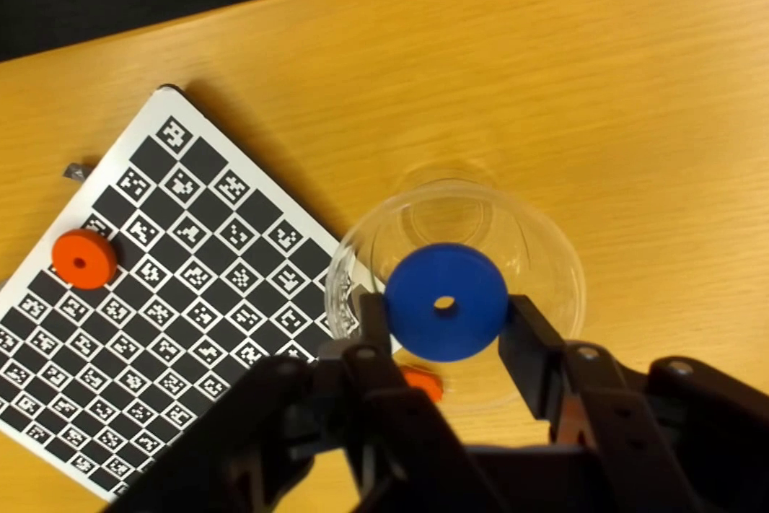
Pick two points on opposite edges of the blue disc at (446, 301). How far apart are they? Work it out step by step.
True size ≈ 3.8 cm
Edges: (439, 243), (454, 360)
Size in pixels = √((454 - 439)² + (360 - 243)²) = 118 px
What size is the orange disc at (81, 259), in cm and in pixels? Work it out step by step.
True size ≈ 3.7 cm
Edges: (53, 259), (115, 259)
Size in pixels = 115 - 53 = 62 px
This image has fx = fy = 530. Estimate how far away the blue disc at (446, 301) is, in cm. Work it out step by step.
Distance from the camera = focal length · true size / size in pixels = 530 · 3.8 / 118 = 17.1 cm
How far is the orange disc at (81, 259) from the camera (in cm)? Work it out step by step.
Distance from the camera = focal length · true size / size in pixels = 530 · 3.7 / 62 = 31.6 cm
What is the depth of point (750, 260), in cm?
28.2
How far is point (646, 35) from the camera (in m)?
0.249
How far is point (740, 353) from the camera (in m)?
0.304
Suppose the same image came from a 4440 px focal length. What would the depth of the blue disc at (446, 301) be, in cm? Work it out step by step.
Distance from the camera = focal length · true size / size in pixels = 4440 · 3.8 / 118 = 143.0 cm
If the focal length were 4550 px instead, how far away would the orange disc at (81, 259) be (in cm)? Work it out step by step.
Distance from the camera = focal length · true size / size in pixels = 4550 · 3.7 / 62 = 271.5 cm
